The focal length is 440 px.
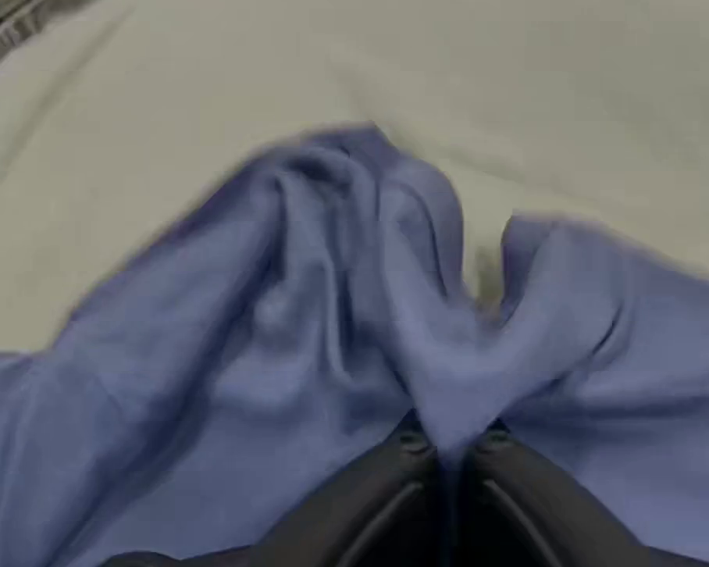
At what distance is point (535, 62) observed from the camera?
0.205 metres

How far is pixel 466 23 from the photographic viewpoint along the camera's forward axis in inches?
9.21

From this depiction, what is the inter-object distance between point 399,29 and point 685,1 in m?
0.241

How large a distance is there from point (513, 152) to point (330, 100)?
100 millimetres

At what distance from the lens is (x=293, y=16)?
0.901 ft

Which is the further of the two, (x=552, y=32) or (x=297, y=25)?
(x=297, y=25)

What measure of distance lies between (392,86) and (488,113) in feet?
0.180

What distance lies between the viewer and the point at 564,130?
0.178m

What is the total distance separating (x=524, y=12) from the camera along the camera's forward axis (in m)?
0.233

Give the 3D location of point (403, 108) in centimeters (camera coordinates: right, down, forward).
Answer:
(2.2, -8.5, 20.5)

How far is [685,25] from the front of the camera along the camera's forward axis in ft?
0.696

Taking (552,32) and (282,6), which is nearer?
(552,32)

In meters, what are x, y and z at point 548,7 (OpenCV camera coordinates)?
(0.123, -0.183, 0.234)

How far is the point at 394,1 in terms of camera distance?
263mm

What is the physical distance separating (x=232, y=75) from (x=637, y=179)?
23.4 centimetres

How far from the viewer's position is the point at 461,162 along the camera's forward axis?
0.604 feet
